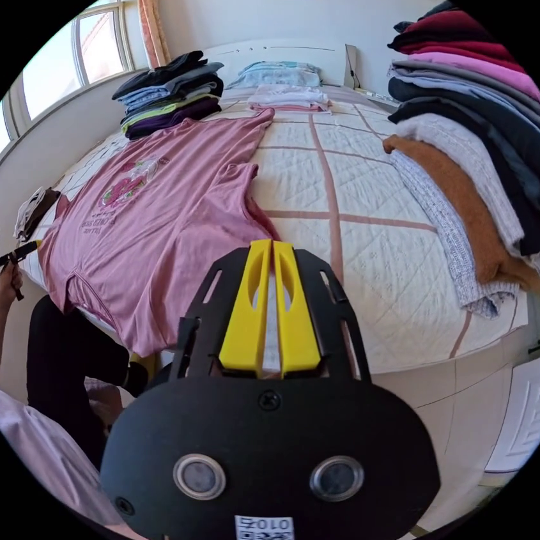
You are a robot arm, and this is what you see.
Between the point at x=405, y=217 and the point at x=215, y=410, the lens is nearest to the point at x=215, y=410.
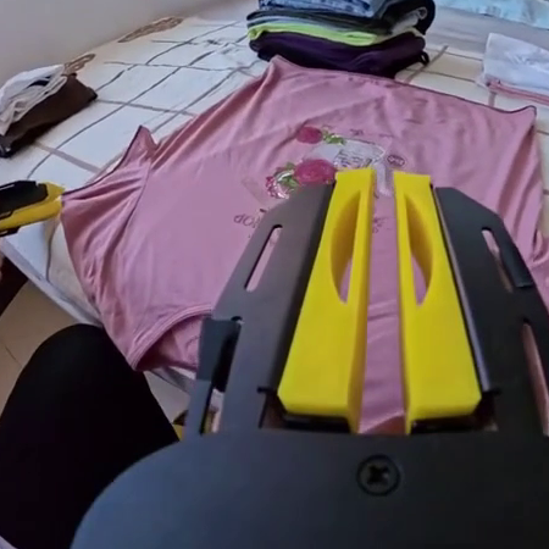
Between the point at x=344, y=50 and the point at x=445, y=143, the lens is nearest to the point at x=445, y=143.
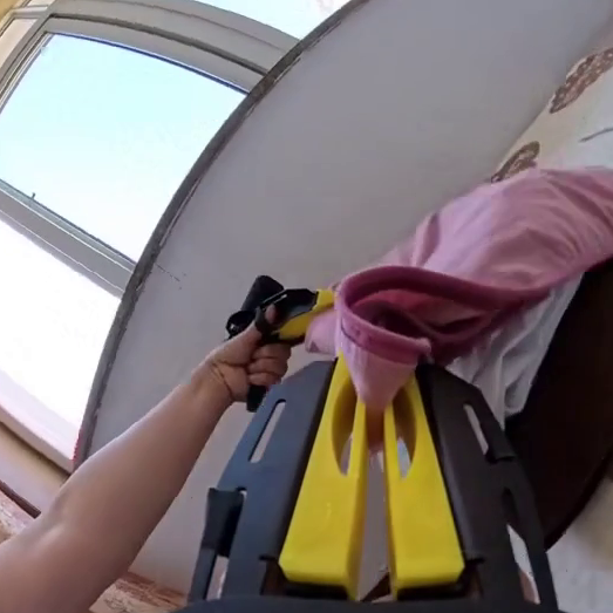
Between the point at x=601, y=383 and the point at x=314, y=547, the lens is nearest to the point at x=314, y=547.
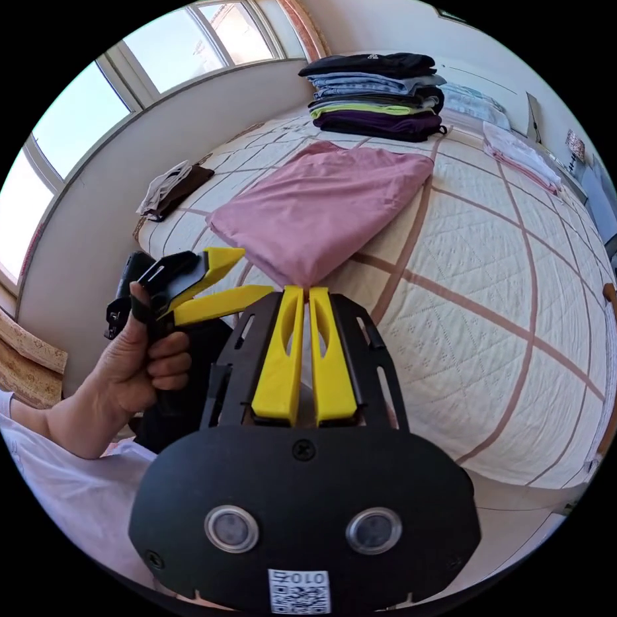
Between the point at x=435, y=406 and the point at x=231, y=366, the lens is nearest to the point at x=231, y=366.
